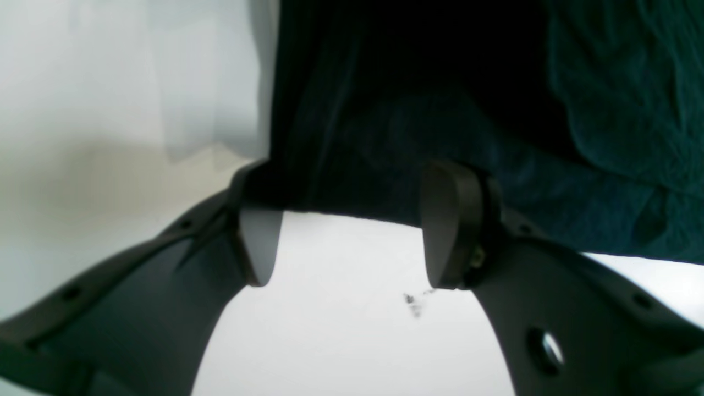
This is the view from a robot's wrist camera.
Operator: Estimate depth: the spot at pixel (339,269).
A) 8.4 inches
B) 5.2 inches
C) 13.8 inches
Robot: B) 5.2 inches
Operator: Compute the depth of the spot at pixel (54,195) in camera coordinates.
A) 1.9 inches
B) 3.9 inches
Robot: B) 3.9 inches
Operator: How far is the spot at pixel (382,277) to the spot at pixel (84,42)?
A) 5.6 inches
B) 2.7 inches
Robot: A) 5.6 inches
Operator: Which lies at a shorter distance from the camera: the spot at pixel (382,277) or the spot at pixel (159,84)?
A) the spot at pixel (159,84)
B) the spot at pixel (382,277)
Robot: A) the spot at pixel (159,84)
